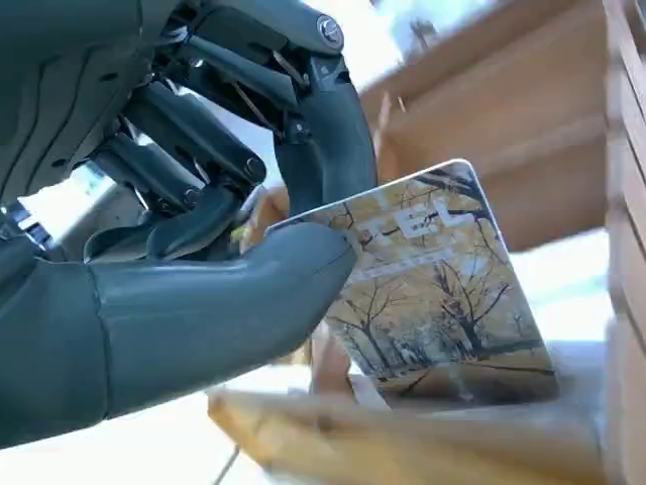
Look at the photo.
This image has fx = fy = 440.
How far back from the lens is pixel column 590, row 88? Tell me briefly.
17.7cm or so.
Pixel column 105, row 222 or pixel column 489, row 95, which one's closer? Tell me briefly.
pixel column 489, row 95
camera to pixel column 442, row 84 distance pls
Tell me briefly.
21.6cm from the camera.
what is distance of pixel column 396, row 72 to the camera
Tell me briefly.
22.6cm, roughly.
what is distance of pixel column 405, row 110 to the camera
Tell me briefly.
Roughly 21.4cm.
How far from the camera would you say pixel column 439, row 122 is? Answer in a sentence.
Its depth is about 20.8cm.
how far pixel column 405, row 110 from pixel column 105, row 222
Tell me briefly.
About 76.3cm, straight-line.
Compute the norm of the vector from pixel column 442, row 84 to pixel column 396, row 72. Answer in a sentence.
It's about 2.5cm.
